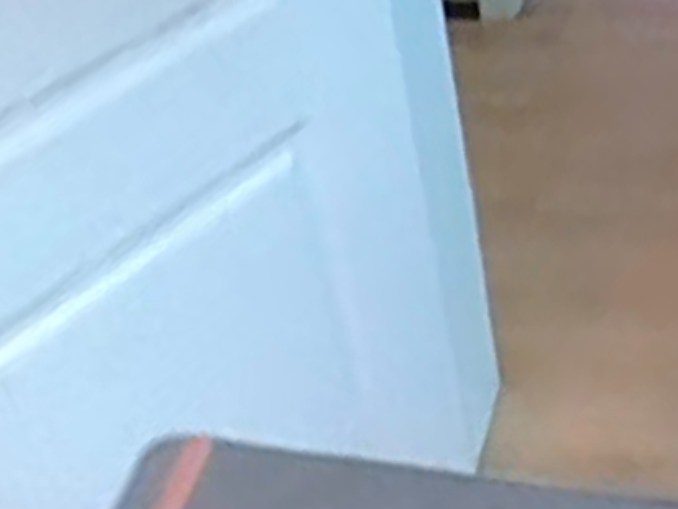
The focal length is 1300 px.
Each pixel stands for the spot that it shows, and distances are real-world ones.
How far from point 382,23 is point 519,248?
0.975 metres

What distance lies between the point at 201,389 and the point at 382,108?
327 mm

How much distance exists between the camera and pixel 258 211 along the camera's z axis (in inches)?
50.10

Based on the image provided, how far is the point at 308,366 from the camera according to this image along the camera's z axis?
135.4 centimetres

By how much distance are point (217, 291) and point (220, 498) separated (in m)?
0.435

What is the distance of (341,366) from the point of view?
4.518 ft

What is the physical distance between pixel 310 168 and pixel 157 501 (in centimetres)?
49.1

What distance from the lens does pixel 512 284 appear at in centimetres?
214.6

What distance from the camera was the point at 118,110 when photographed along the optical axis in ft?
3.797

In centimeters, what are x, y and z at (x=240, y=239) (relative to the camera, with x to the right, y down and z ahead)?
(-9.1, -1.5, 127.2)

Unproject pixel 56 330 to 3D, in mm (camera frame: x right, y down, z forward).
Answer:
(-239, 65, 1178)

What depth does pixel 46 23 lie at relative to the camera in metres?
1.107

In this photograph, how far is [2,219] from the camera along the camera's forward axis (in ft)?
3.680

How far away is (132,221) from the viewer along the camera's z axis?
46.95 inches

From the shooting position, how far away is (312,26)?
4.028 feet

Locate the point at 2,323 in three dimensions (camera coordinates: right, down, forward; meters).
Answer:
(-0.274, 0.057, 1.139)

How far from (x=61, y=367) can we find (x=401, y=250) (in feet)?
1.321
